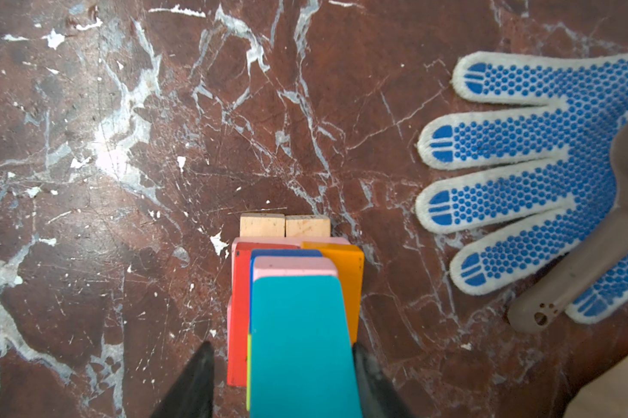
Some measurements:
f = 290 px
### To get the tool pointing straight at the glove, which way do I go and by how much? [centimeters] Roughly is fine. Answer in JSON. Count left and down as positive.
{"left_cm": -17, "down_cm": -6}

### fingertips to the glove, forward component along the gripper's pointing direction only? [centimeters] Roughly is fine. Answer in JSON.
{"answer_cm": 11}

